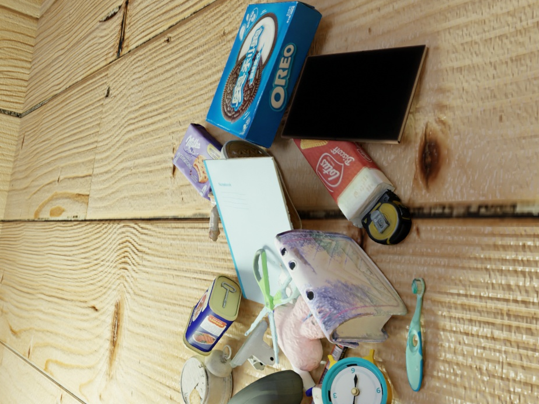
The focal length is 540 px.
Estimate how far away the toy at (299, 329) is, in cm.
76.9
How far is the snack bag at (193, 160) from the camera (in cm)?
106.6
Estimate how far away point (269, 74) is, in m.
0.917
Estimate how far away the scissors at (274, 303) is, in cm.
78.2
